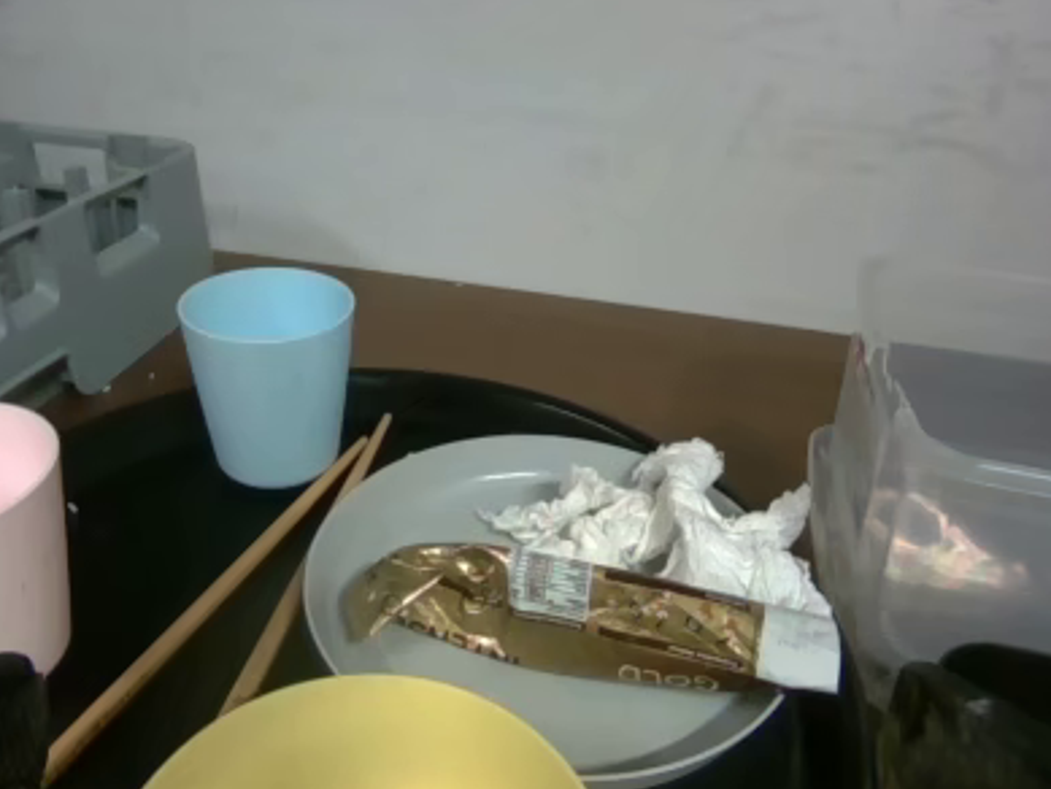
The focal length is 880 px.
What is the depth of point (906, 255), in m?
0.560
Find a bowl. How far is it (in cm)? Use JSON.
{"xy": [360, 776], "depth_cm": 24.7}
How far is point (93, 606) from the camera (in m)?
0.337
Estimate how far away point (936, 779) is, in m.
0.084
